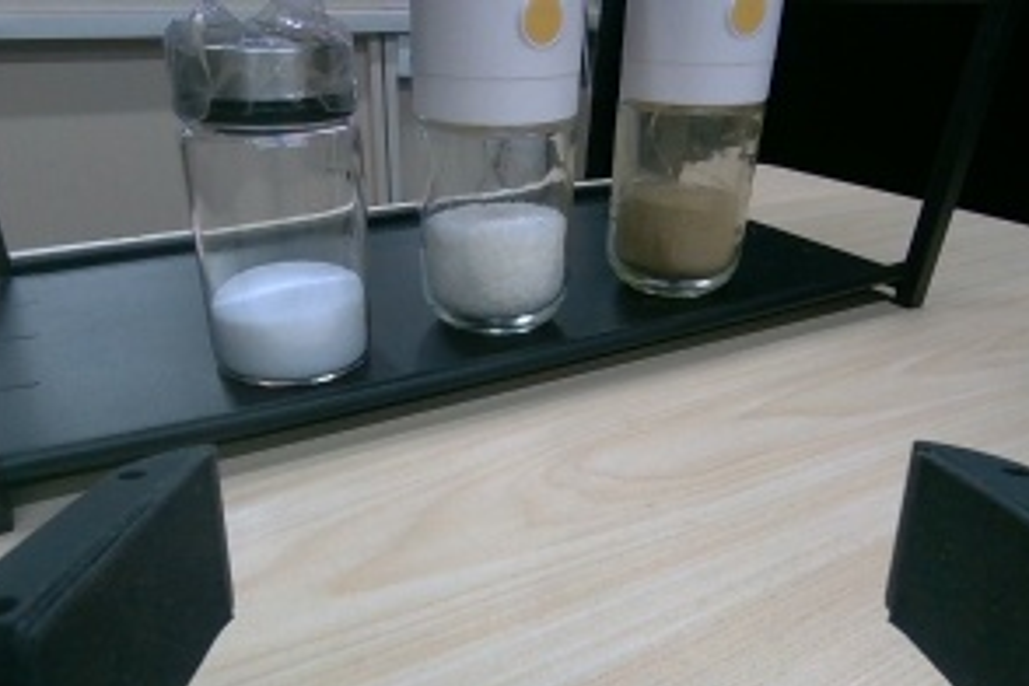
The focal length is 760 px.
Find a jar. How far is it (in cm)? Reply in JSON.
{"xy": [701, 43], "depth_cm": 27.9}
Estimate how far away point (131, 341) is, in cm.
29.4
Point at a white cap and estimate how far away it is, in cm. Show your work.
Location: (495, 47)
Opposite edges: (414, 63), (579, 63)
Size in the image = 579 − 414 = 165 px
Physical size ≈ 5.5 cm
Depth = focal length × physical size / size in the image = 760 × 5.5 / 165 = 25.3 cm
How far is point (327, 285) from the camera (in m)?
0.251
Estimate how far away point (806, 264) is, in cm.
38.3
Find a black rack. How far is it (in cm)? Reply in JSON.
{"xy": [103, 393], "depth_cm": 25.9}
